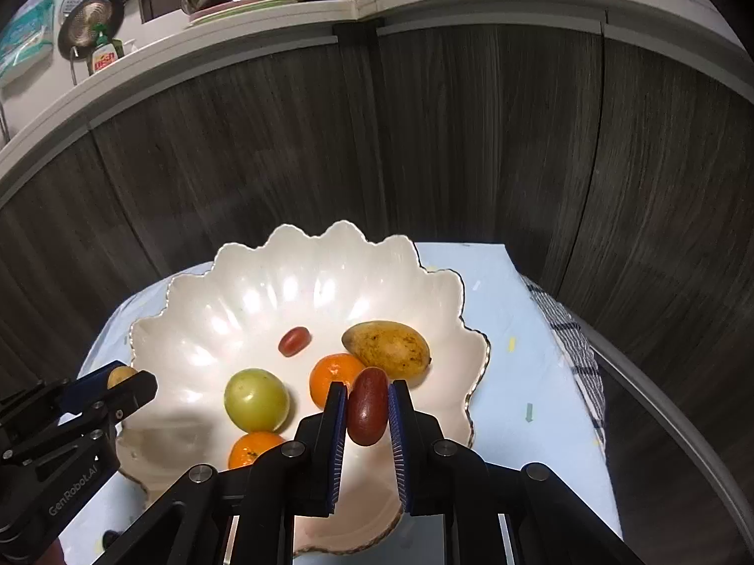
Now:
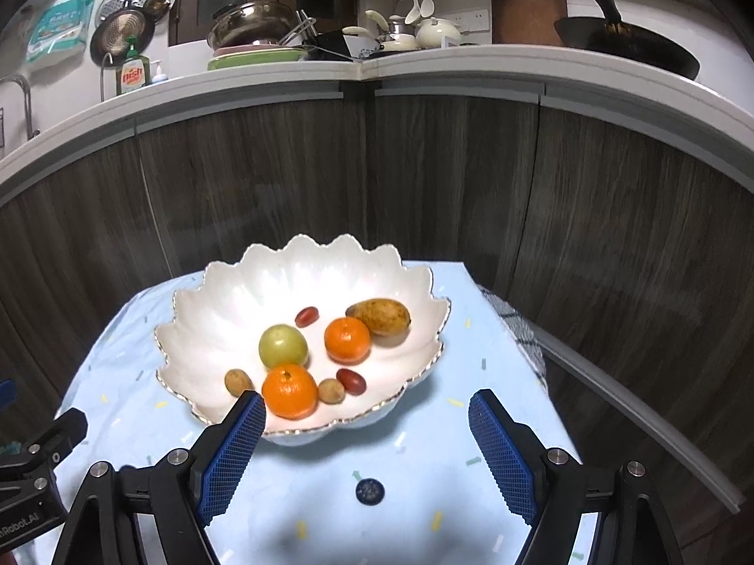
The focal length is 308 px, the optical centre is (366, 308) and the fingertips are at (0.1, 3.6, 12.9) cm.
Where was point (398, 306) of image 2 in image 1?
[410, 343]
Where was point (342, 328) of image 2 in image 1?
[330, 377]
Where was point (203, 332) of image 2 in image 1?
[170, 368]
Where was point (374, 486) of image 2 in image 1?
out of view
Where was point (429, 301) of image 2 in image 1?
[458, 331]
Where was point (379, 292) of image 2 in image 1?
[389, 306]
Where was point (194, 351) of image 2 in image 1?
[159, 397]
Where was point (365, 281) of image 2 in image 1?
[371, 287]
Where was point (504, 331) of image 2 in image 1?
[558, 356]
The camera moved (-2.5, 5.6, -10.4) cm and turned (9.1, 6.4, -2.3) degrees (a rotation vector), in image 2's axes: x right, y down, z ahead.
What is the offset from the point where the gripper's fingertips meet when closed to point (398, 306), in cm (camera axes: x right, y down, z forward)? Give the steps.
In image 1: (410, 343)
Lens distortion: small
With the camera's turn undone = (410, 343) rotated by (-9.1, -6.4, 2.3) degrees = (374, 394)
Parallax in y = 394 - 306 = 88 px
Pixels from centre = 394 - 308 = 86 px
Depth = (focal length * move down - pixels from centre * move ahead) / parallax = (308 * 5.6 - 86 * (-10.4)) / 88 = (1724.8 - (-894.4)) / 88 = 2619.2 / 88 = 29.8 cm
Right of the camera = (x - centre x) * depth / focal length = (398 - 366) * 29.8 / 308 = 3.1 cm
Down from the camera = (y - centre y) * depth / focal length = (306 - 308) * 29.8 / 308 = -0.2 cm
Offset = (right, down, depth) - fingertips = (3.1, -0.2, 29.8) - (0.1, 3.6, 12.9) = (3.0, -3.8, 16.9) cm
Between the fingers? no
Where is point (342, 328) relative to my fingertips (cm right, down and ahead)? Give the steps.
In image 1: (330, 377)
Lens distortion: small
With the camera's turn undone = (330, 377) rotated by (-9.1, -6.4, 2.3) degrees = (288, 430)
Parallax in y = 430 - 328 = 102 px
Pixels from centre = 430 - 308 = 122 px
Depth = (focal length * move down - pixels from centre * move ahead) / parallax = (308 * 5.6 - 122 * (-10.4)) / 102 = (1724.8 - (-1268.8)) / 102 = 2993.6 / 102 = 29.3 cm
Right of the camera = (x - centre x) * depth / focal length = (342 - 366) * 29.3 / 308 = -2.3 cm
Down from the camera = (y - centre y) * depth / focal length = (328 - 308) * 29.3 / 308 = 1.9 cm
Offset = (right, down, depth) - fingertips = (-2.3, 1.9, 29.3) - (0.1, 3.6, 12.9) = (-2.4, -1.7, 16.4) cm
Between the fingers? no
